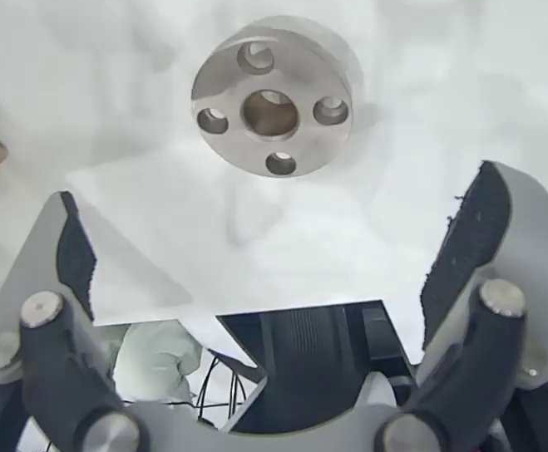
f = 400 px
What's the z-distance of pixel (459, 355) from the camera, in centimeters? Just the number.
7.2
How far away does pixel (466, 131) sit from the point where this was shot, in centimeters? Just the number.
14.7
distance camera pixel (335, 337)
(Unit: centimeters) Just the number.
68.8
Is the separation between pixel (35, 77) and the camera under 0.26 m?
Yes.
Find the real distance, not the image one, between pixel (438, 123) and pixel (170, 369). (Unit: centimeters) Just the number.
84.3
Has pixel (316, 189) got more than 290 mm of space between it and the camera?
No.
